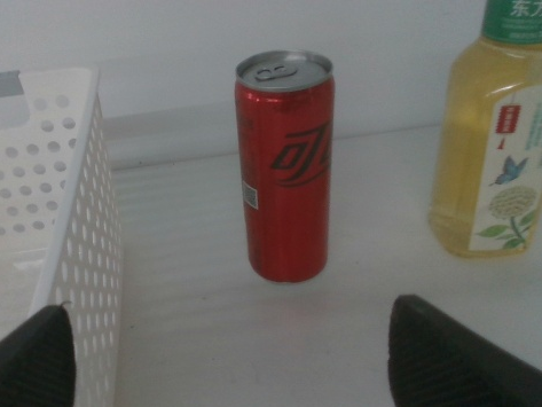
Operator: fingers to the can seen at <285, 85> how far
I need it in cm. Answer in JSON.
Robot: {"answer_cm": 17.7}
Operator: you're the gripper. is the yellow tea bottle seen at <512, 87> less than 40 centimetres from your fingertips? Answer in JSON.
Robot: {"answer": true}
